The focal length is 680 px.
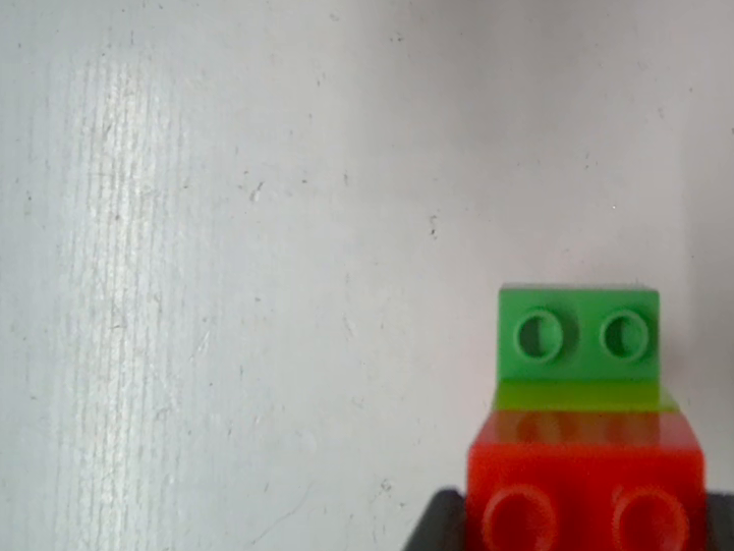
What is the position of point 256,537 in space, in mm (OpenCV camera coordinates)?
(-29, 73, 249)

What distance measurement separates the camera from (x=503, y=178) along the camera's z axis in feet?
0.744

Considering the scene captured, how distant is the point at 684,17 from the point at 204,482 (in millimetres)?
210

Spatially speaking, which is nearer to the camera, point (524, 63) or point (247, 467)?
point (524, 63)

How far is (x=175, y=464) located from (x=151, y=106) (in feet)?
0.349

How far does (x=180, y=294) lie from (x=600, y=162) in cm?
14.1

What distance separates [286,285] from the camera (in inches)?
9.60

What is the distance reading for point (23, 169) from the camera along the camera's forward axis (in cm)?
26.1

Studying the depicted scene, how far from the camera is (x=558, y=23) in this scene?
0.220m

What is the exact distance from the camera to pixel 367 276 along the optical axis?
0.238 metres

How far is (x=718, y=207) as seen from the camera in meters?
0.211

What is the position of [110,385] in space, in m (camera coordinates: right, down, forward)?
(-0.074, 0.029, 0.257)

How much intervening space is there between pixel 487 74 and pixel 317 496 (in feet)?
0.449

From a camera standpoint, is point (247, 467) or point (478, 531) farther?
point (247, 467)

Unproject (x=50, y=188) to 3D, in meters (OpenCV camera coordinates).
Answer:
(-0.096, -0.029, 0.259)

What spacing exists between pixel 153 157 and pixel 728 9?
0.654 ft

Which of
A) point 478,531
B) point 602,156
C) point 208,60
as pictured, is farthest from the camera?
point 208,60

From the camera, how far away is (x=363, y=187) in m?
0.237

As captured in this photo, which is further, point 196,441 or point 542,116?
point 196,441

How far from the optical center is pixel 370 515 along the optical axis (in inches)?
9.50

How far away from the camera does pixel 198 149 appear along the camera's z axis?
0.815 feet

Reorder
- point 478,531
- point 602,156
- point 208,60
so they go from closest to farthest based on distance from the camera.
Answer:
point 478,531 < point 602,156 < point 208,60

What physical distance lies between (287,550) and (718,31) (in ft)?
0.694
